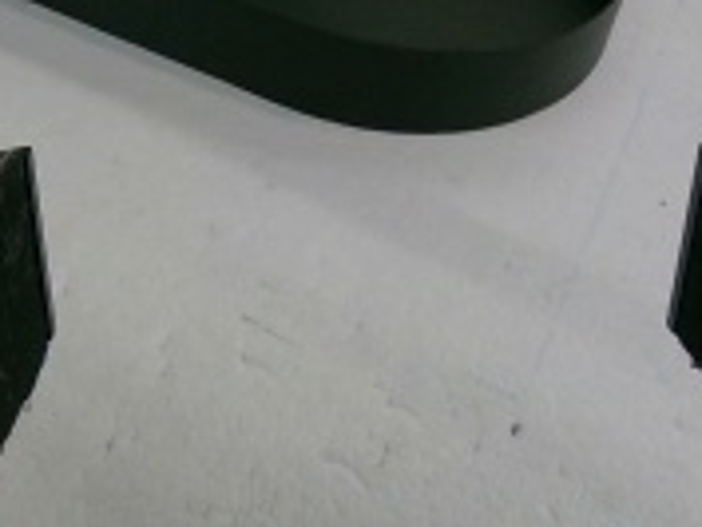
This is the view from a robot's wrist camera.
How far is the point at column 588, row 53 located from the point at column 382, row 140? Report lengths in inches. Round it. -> 3
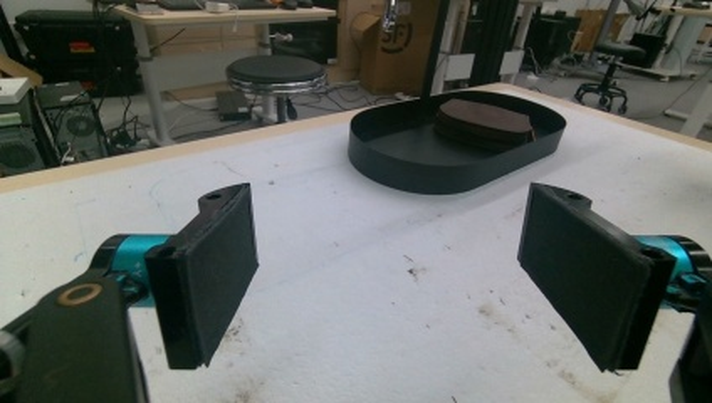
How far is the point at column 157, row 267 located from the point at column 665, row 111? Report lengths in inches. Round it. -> 150
